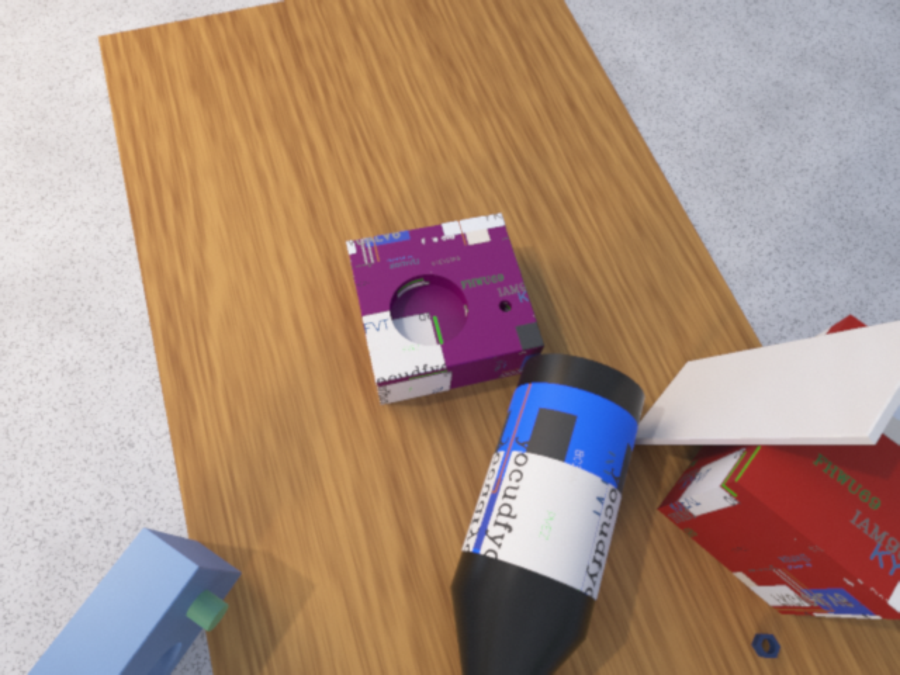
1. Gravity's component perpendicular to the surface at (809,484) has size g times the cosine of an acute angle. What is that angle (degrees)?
0 degrees
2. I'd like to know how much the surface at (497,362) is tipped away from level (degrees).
89 degrees
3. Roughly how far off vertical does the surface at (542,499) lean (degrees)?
76 degrees
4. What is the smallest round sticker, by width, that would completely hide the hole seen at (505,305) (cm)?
0.7 centimetres
